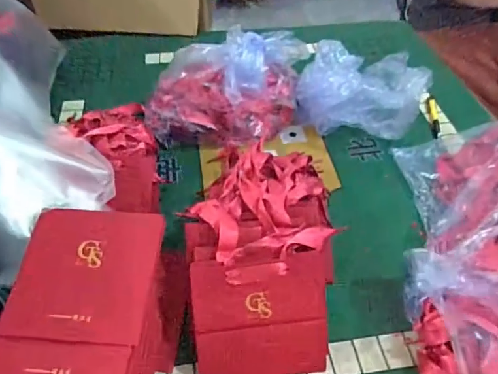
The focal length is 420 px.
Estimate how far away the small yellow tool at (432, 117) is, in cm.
76.4
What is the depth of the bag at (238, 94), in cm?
71.1
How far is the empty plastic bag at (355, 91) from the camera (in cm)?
73.1
